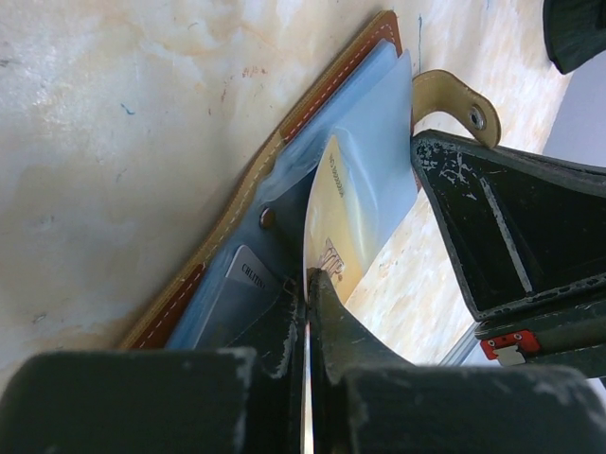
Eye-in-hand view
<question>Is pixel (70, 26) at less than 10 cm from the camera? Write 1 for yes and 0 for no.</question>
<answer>1</answer>
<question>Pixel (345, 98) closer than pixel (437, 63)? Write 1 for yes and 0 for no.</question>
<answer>1</answer>
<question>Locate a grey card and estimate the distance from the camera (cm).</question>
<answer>(245, 284), 12.9 cm</answer>
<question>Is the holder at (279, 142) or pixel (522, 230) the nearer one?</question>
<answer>holder at (279, 142)</answer>
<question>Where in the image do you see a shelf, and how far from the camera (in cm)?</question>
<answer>not in frame</answer>
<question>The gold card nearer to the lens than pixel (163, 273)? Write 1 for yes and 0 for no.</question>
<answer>0</answer>
